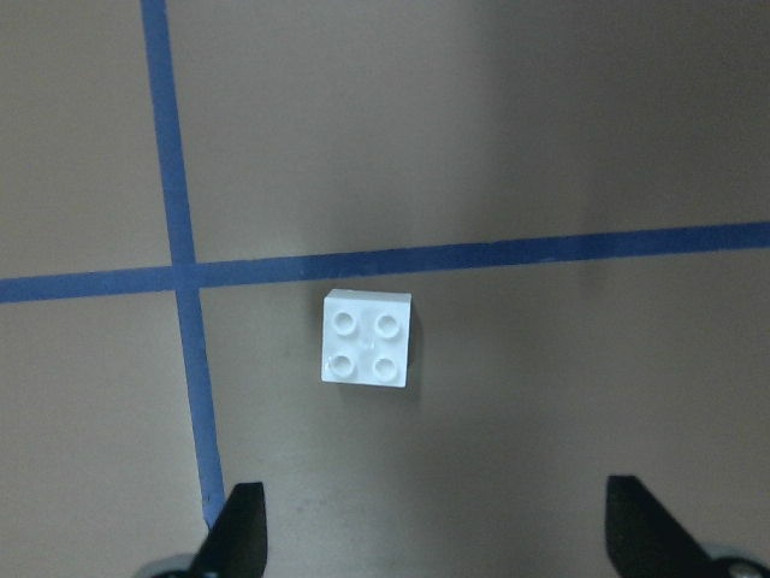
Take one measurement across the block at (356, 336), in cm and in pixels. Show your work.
Real span ≈ 3.1 cm
Endpoints: (323, 335), (408, 340)
Span in the image = sqrt((408 - 323)^2 + (340 - 335)^2) = 85 px
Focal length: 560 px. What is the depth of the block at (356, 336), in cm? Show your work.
Depth = focal length * real span / span in the image = 560 * 3.1 / 85 = 20.4 cm
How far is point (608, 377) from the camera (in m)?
0.223
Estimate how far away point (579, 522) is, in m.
0.232
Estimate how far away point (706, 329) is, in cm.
21.9
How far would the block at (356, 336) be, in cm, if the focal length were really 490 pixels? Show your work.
Depth = focal length * real span / span in the image = 490 * 3.1 / 85 = 17.9 cm
